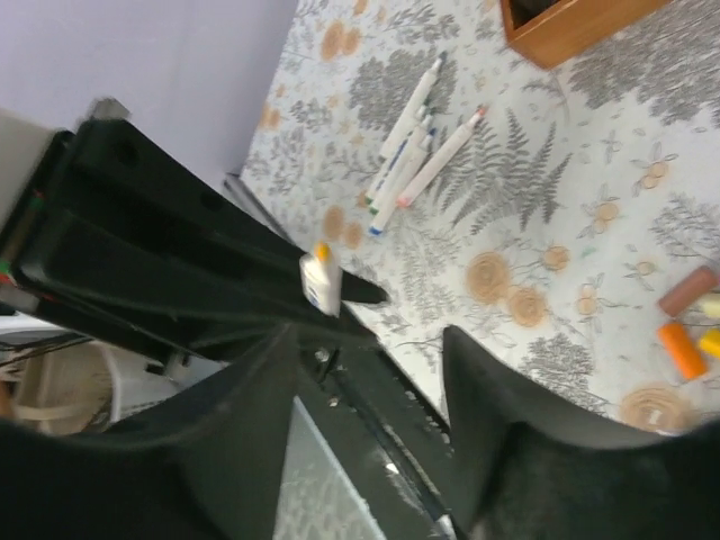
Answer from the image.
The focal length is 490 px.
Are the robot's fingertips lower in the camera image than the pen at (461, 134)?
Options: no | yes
yes
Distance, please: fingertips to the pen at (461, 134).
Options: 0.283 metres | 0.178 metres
0.283 metres
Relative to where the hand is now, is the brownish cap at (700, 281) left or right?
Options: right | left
right
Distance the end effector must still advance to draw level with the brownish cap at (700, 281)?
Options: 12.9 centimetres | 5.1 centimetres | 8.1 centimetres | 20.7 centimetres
8.1 centimetres
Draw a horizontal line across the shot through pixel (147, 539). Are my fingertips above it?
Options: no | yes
yes
